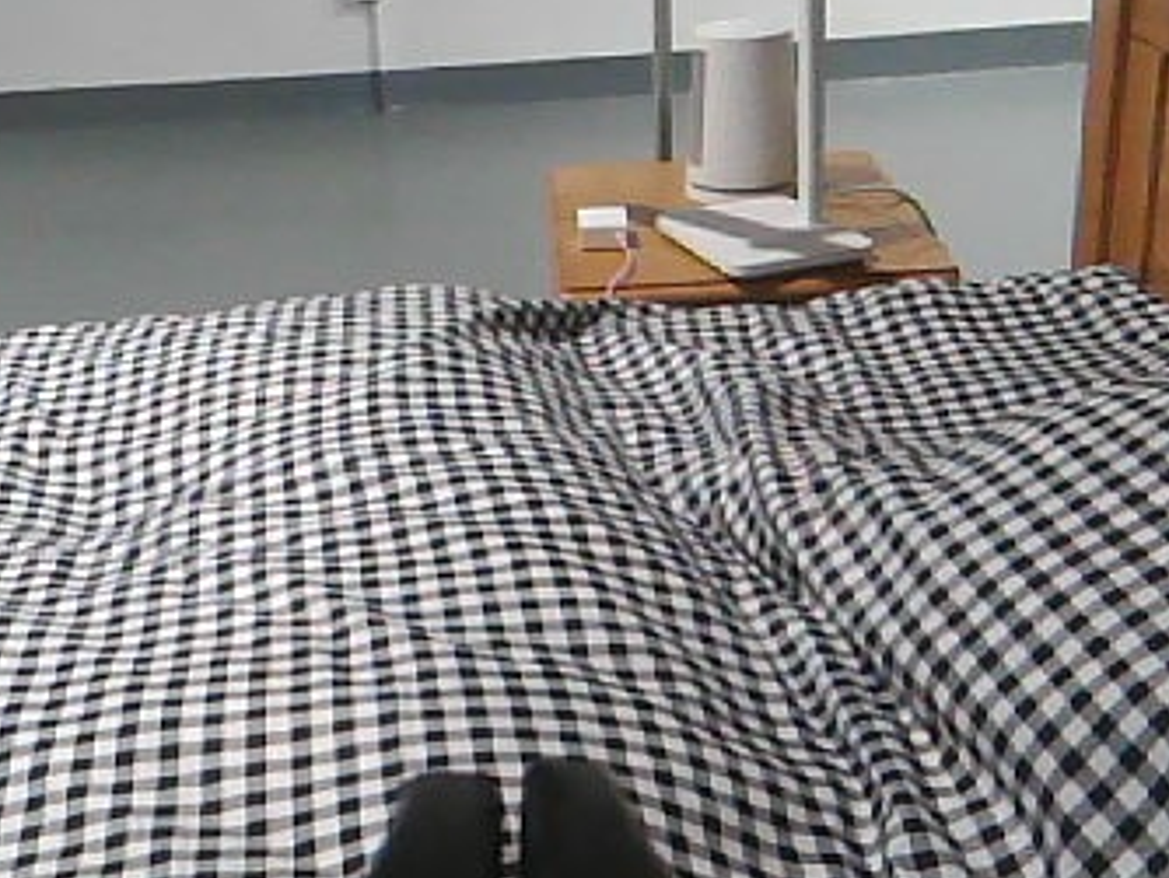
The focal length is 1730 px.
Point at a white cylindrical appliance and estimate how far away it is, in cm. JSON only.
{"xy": [740, 78], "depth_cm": 188.7}
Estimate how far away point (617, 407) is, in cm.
130.6
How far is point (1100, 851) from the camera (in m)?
0.748
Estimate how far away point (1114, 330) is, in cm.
139.4
